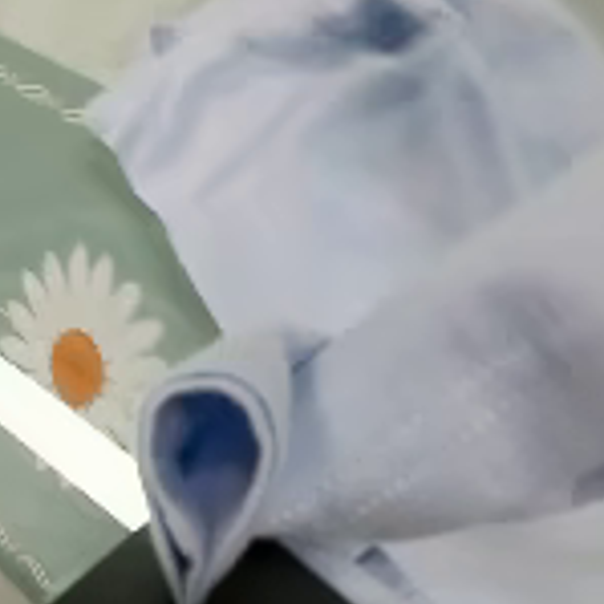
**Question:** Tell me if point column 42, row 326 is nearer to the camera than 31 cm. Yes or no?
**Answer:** No

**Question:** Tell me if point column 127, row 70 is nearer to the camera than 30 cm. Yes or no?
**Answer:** No

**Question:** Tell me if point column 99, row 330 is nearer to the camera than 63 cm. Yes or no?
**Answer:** Yes

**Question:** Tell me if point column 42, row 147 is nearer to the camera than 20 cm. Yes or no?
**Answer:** No

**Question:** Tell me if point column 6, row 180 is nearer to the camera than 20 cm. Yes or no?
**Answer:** No

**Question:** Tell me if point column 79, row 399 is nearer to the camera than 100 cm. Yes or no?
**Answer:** Yes

